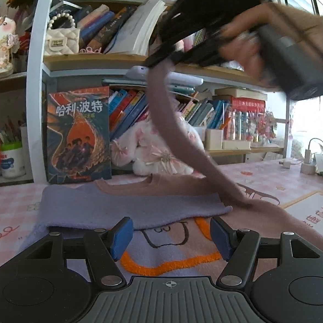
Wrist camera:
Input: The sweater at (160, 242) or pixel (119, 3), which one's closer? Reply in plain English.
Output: Of pixel (119, 3) and the sweater at (160, 242), the camera is closer to the sweater at (160, 242).
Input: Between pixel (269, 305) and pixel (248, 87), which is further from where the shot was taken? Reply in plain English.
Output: As for pixel (248, 87) and pixel (269, 305), the farther away is pixel (248, 87).
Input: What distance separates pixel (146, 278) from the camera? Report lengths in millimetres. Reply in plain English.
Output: The distance from the camera to pixel (146, 278) comes out to 59 millimeters.
